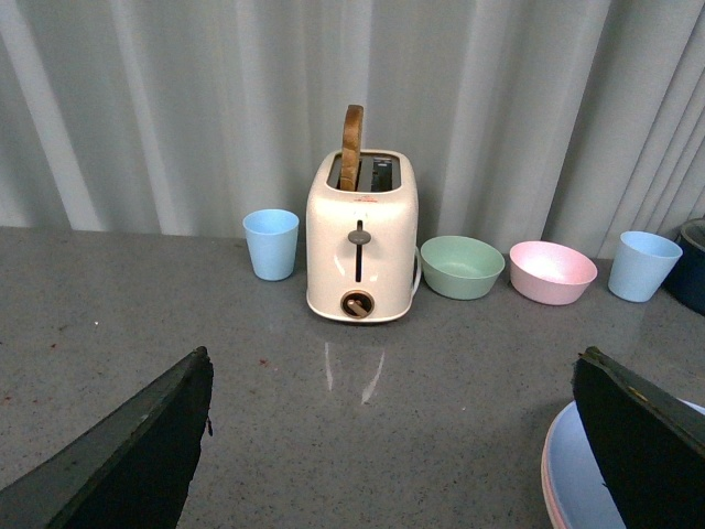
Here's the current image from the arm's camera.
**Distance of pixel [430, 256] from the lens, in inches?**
26.9 inches.

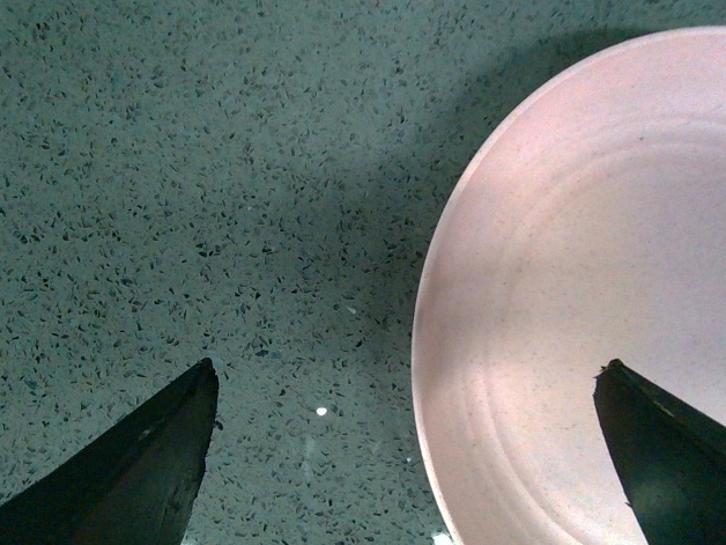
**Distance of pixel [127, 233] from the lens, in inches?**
6.5 inches.

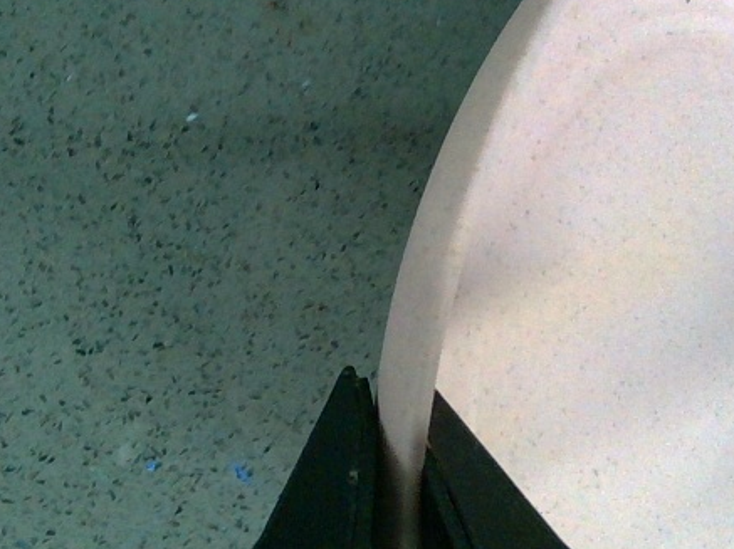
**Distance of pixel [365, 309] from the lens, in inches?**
8.7 inches.

